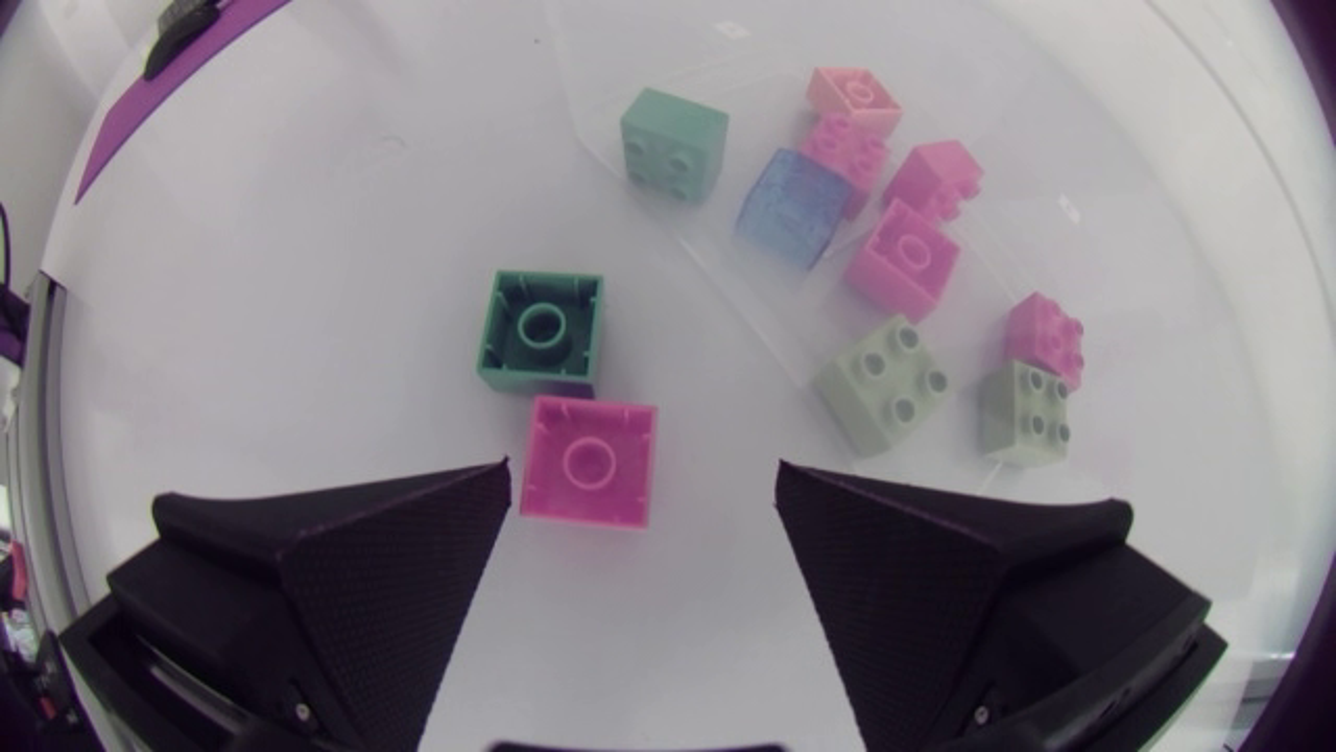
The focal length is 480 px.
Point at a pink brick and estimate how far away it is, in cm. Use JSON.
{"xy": [591, 437], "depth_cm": 11.8}
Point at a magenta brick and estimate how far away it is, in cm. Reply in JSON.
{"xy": [842, 145], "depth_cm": 15.9}
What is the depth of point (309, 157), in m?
0.176
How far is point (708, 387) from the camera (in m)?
0.145
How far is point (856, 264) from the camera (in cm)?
14.5
